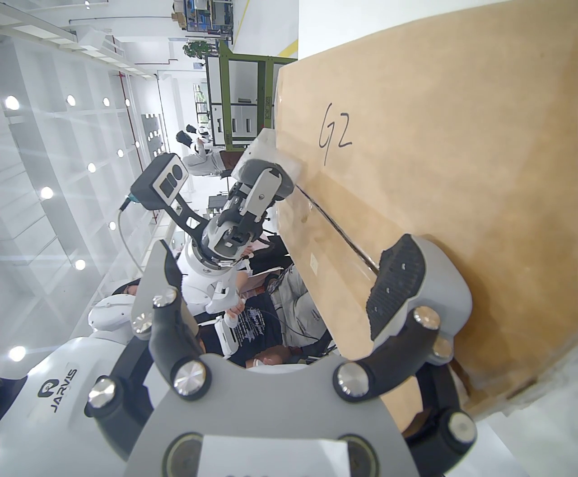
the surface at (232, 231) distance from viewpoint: 23 centimeters
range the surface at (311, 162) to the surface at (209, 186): 608 centimeters
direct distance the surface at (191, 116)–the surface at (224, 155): 399 centimeters
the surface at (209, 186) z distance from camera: 584 centimeters
